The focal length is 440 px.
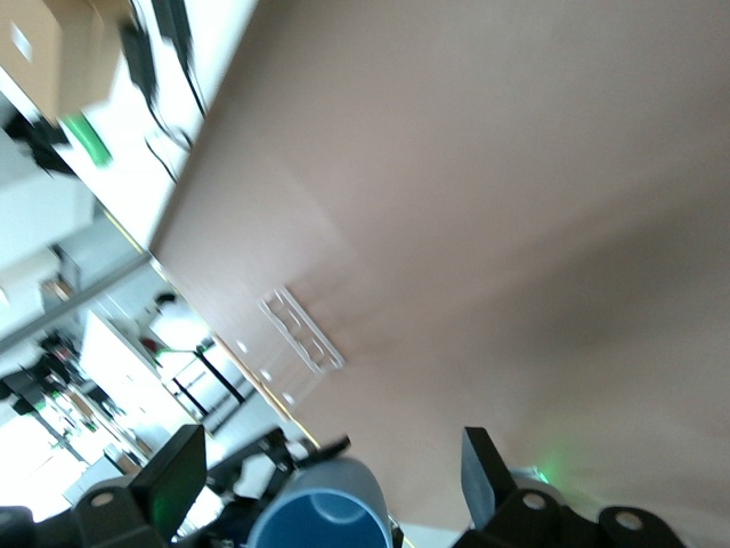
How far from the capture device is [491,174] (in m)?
0.563

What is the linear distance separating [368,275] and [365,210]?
0.140 m

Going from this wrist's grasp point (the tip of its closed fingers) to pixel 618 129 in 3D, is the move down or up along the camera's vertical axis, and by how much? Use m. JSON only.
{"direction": "up", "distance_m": 0.211}

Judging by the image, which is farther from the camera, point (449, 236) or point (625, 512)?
point (449, 236)

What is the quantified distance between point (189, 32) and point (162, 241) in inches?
26.12

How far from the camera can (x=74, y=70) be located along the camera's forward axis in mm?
782

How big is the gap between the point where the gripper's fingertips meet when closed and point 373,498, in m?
0.175

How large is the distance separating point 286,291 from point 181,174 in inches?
13.73

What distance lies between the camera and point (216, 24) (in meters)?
0.672

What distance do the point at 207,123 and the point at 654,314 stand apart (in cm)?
79.0

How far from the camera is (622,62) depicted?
419 millimetres

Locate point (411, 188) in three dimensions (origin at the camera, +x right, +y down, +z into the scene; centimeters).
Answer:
(6.3, -12.7, 64.8)

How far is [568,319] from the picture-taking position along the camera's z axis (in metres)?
0.623

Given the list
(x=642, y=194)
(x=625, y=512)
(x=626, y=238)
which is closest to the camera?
(x=625, y=512)

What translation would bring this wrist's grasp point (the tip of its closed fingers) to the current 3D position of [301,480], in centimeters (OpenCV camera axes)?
(-3.7, 8.7, 15.3)

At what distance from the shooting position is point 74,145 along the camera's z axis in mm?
1181

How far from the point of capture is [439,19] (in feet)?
1.606

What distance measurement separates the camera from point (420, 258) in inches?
28.31

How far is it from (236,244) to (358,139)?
1.596 ft

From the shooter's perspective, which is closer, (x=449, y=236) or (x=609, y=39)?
(x=609, y=39)

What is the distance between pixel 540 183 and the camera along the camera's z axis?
0.533 metres

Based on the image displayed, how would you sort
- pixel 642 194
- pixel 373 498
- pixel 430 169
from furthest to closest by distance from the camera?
pixel 430 169 > pixel 642 194 > pixel 373 498

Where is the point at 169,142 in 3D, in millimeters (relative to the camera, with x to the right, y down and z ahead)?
(-418, -281, 923)

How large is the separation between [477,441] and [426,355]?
0.737 meters

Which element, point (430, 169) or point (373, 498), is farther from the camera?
point (430, 169)

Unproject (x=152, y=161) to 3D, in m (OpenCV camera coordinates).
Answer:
(-0.494, -0.262, 1.004)

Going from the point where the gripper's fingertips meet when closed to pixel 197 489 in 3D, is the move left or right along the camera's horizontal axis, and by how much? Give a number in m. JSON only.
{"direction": "left", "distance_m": 0.045}
